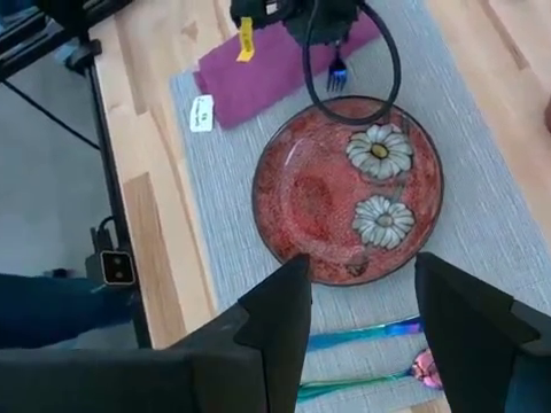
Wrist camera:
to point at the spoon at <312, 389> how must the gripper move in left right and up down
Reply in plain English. 1.2 in to the left and 10.4 in down, then it's aligned.
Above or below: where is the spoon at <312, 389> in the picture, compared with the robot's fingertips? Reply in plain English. The spoon at <312, 389> appears below the robot's fingertips in the picture.
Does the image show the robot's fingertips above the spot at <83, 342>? Yes.
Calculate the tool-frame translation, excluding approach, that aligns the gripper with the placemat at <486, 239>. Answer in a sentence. Aligning the claw with the placemat at <486, 239> in the gripper's own frame takes 5.8 in to the right and 4.3 in down.
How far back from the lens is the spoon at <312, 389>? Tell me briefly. Close to 15.5 in.
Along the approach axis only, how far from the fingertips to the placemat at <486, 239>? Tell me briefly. 9.8 in forward.
